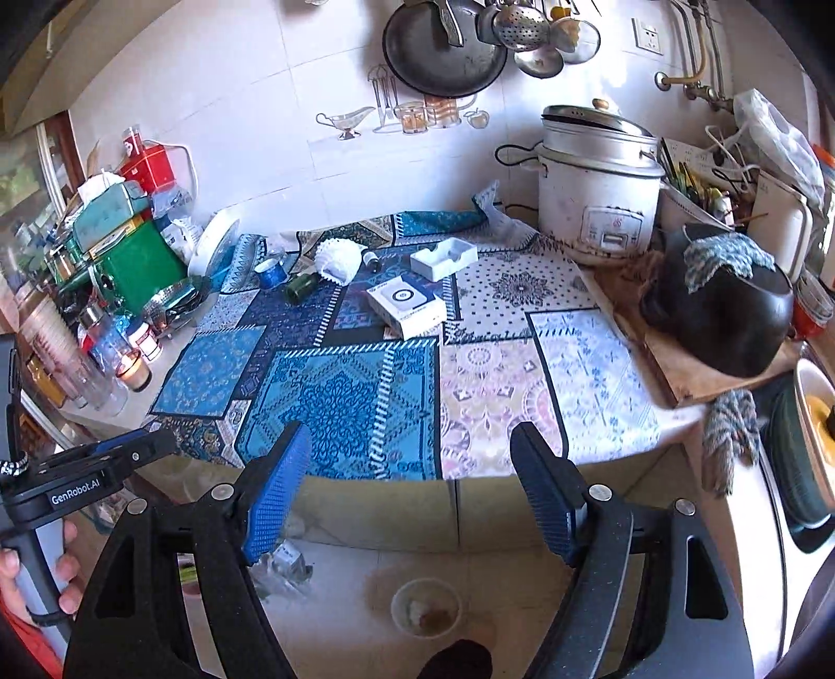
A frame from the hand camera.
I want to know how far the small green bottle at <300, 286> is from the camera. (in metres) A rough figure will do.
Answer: 0.55
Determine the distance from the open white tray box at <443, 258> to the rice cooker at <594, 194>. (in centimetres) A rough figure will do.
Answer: 30
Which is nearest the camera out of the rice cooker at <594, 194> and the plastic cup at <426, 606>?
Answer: rice cooker
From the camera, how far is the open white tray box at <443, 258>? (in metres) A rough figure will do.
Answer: 0.57
